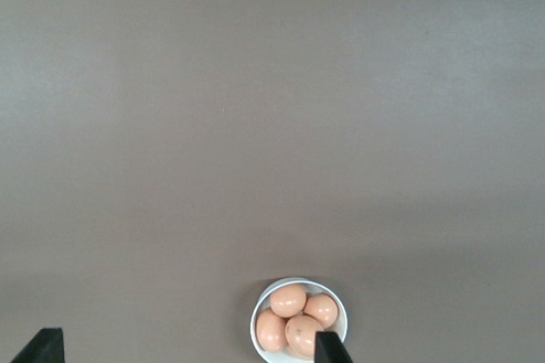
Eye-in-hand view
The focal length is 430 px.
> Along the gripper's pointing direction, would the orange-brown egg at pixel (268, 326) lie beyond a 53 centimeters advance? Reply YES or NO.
NO.
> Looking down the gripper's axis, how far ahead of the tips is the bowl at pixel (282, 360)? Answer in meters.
0.338
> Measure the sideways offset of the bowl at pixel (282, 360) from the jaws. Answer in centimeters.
9.0 to the right
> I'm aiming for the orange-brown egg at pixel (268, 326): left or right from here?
right
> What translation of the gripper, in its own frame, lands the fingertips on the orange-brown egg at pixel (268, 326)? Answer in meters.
0.072 to the right, 0.151 down, 0.337 forward
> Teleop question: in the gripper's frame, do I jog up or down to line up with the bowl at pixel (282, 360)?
down
